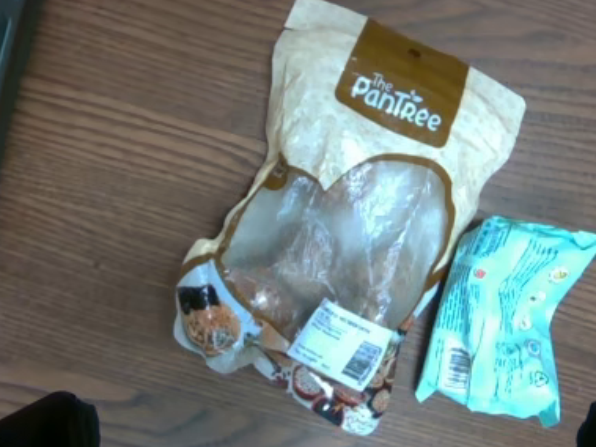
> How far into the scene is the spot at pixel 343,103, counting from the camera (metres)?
0.282 m.
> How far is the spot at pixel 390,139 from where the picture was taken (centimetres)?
28.2 cm.
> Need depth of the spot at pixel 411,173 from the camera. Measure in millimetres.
282 mm.
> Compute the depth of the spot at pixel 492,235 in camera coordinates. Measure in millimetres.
280 mm.
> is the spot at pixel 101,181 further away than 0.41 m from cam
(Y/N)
N.
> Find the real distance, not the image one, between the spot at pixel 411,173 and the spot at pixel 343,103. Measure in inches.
2.1 in.
